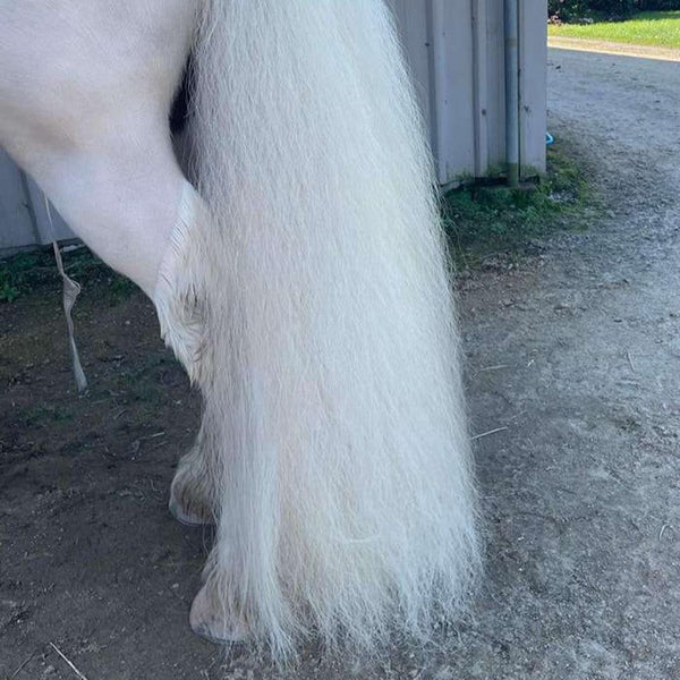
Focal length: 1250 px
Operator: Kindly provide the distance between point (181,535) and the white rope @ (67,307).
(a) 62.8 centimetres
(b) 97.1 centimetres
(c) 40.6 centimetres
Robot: a
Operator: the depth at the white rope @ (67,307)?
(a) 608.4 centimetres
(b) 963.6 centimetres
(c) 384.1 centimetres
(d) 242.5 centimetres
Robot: d
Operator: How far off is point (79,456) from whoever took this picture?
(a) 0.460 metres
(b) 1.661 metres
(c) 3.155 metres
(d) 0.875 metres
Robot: c
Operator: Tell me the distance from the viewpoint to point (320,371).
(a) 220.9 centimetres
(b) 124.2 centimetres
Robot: a
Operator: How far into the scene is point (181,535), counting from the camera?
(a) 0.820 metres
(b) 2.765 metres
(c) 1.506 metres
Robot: b
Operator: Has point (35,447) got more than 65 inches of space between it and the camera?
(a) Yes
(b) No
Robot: a
